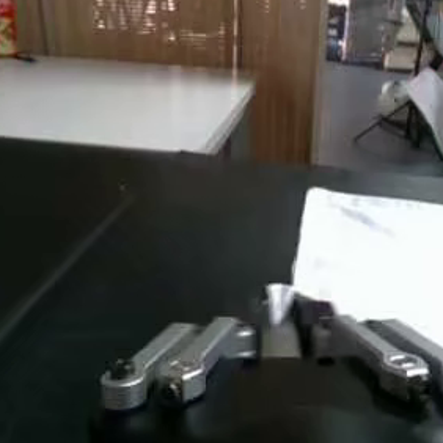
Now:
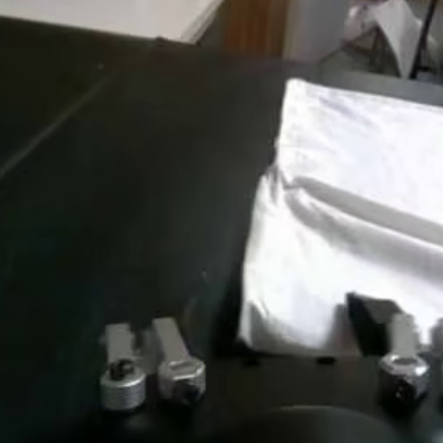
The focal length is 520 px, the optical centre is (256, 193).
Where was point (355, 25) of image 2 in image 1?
[388, 101]
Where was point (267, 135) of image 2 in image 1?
[287, 250]
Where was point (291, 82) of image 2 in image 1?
[312, 191]
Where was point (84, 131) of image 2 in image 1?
[101, 263]
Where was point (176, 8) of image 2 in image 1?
[204, 114]
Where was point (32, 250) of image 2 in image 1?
[36, 413]
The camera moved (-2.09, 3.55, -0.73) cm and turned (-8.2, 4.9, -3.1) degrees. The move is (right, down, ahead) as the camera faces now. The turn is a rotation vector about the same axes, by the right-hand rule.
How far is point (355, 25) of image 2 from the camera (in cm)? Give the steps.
Same point in image 1: (388, 101)
Lens distortion: small
Without the rotation = (388, 101) rotated by (8.2, -4.9, 3.1) degrees = (352, 31)
Shift in y = 31 − 25 = 6 px, too small to triangulate
Estimated depth ≈ 370.4 cm
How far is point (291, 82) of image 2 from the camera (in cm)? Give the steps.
Same point in image 1: (312, 191)
Lens distortion: small
Without the rotation = (312, 191) rotated by (8.2, -4.9, 3.1) degrees = (270, 118)
Shift in y = 118 − 82 = 36 px
Pixels from centre = 118 − 193 = -75 px
Depth = (focal length × move down − pixels from centre × move ahead) / shift = (520 × 3.55 − (-75) × (-0.73)) / 36 = (1846 − 54.75) / 36 = 1791.25 / 36 = 49.8 cm
